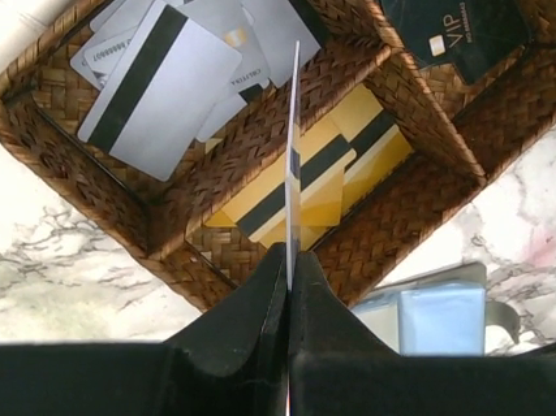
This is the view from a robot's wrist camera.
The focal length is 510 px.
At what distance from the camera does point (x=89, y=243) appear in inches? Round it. 12
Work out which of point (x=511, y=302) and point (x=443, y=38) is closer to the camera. point (x=443, y=38)
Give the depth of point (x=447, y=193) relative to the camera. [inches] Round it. 11
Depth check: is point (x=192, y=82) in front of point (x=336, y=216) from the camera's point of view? yep
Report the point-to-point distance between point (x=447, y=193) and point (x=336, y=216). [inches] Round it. 3
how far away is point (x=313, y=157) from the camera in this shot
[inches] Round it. 12
